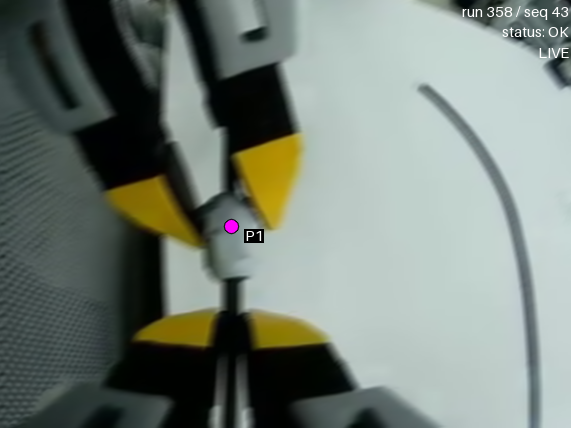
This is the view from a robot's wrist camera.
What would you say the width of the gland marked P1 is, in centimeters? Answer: 1.9
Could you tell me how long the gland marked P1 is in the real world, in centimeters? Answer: 2.9
